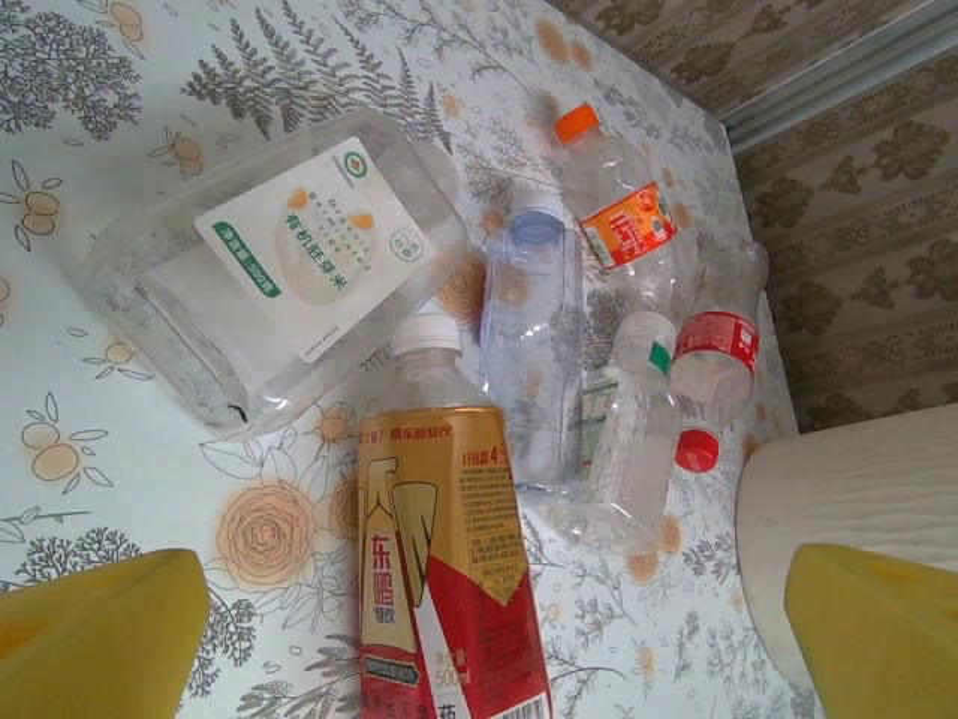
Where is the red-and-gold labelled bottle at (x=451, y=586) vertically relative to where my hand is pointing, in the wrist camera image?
Down 9.4 centimeters.
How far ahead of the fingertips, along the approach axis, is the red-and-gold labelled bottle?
8.5 centimeters.
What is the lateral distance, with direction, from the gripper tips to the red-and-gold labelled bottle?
Left 1.4 centimeters.
